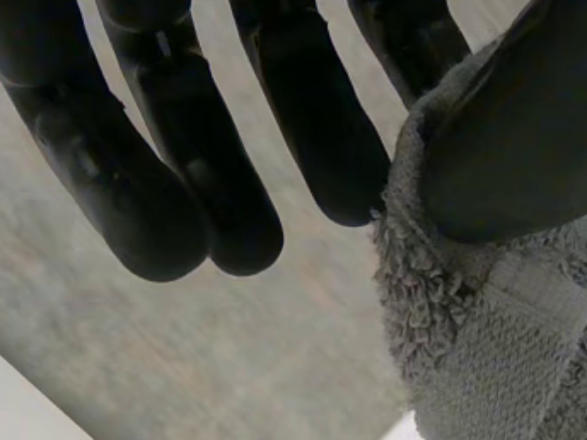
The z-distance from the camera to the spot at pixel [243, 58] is 25 in.
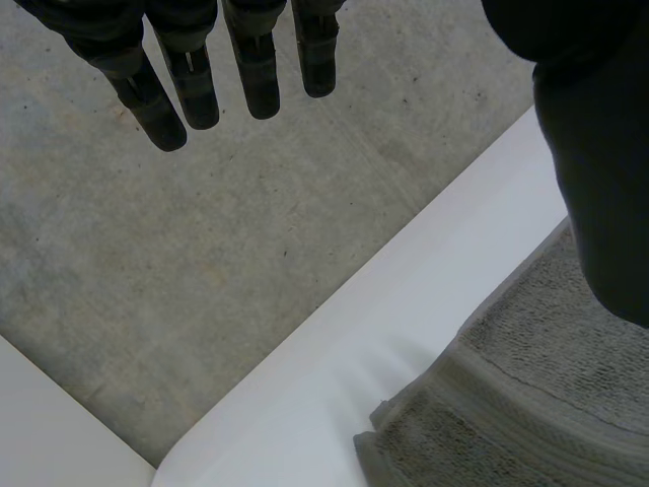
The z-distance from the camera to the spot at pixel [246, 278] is 24 in.
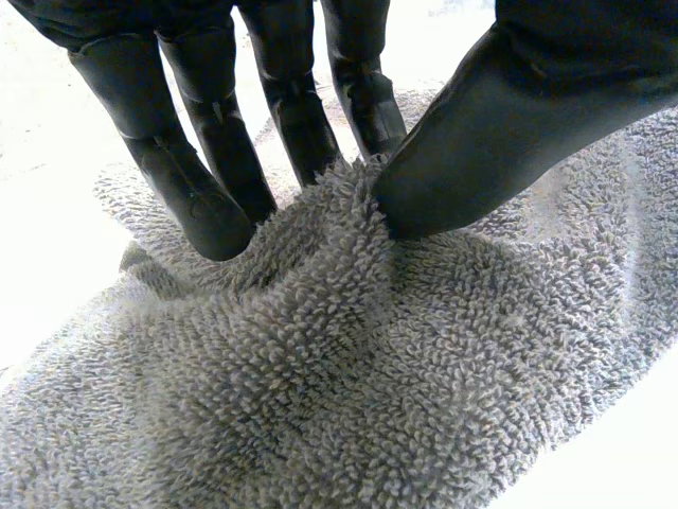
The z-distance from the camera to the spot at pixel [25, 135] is 23 in.
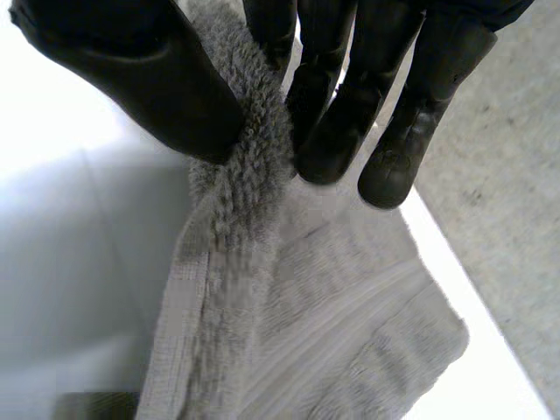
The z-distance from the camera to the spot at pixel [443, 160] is 22 in.
